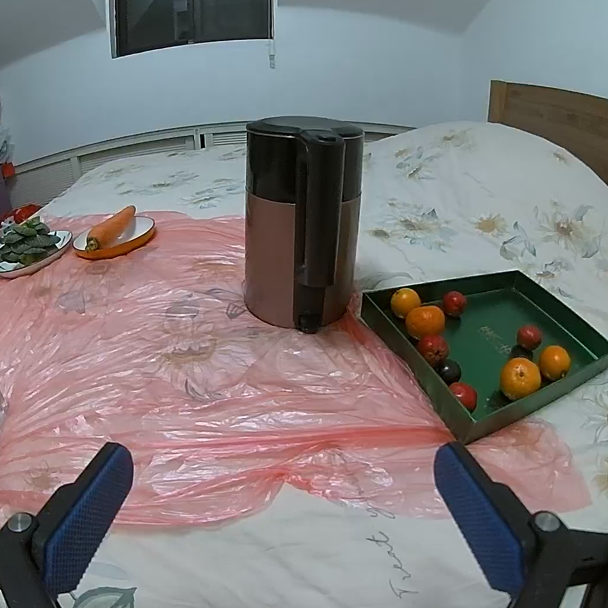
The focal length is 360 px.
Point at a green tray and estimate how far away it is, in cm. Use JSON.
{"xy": [503, 302], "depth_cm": 46.7}
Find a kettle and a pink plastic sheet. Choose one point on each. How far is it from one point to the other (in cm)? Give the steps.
Kettle: pixel (288, 143), depth ≈ 30.8 cm
Pink plastic sheet: pixel (142, 349), depth ≈ 37.6 cm
Difference across the image ≈ 25.5 cm
Depth difference = 37.6 - 30.8 = 6.8 cm
Distance = sqrt(difference across the image^2 + depth difference^2) = sqrt(25.5^2 + 6.8^2) = 26.4 cm
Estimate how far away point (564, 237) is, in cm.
57.9
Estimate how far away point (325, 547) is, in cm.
20.3
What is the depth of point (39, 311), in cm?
44.3
